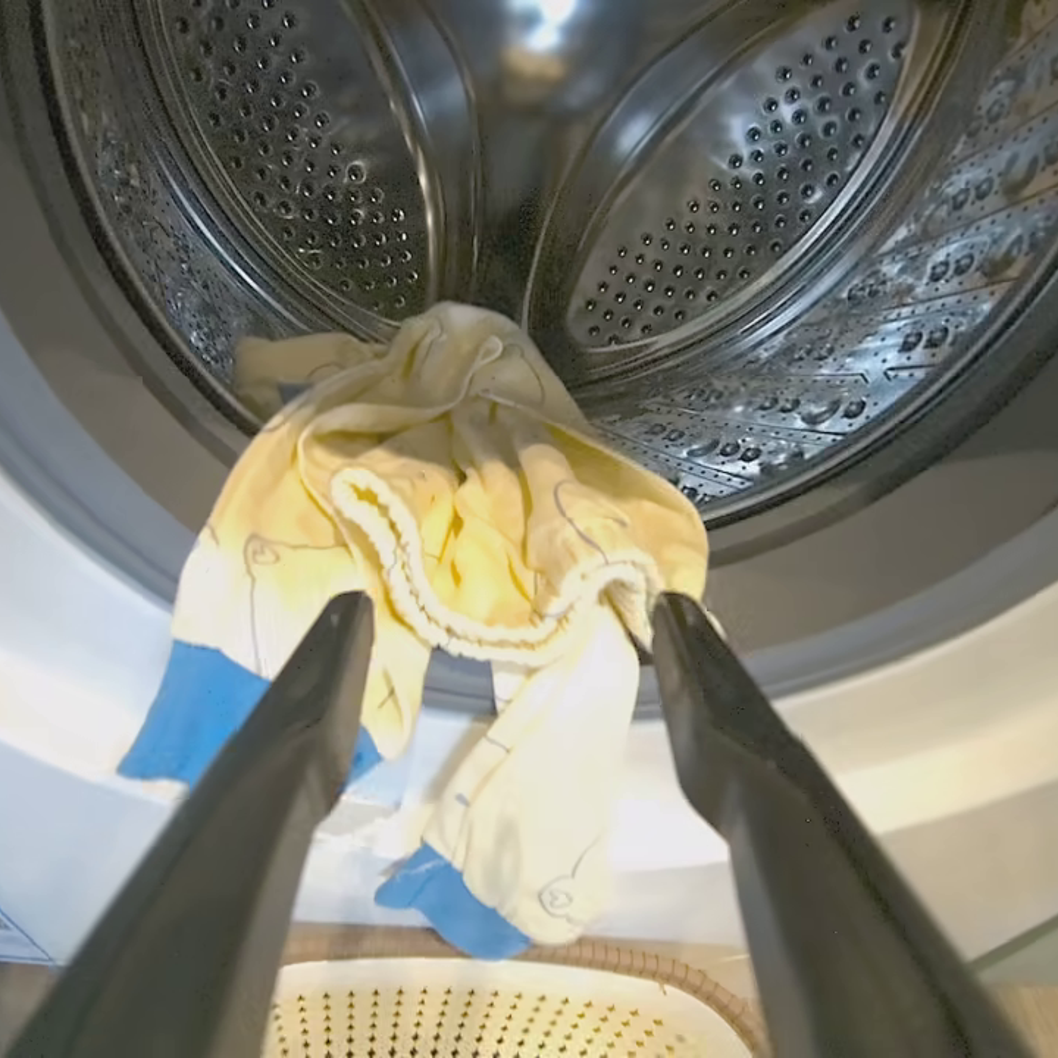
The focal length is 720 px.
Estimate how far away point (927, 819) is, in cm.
27.5
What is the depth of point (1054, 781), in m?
0.257
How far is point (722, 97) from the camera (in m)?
0.452
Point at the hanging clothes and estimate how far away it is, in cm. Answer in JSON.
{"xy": [462, 500], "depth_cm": 24.4}
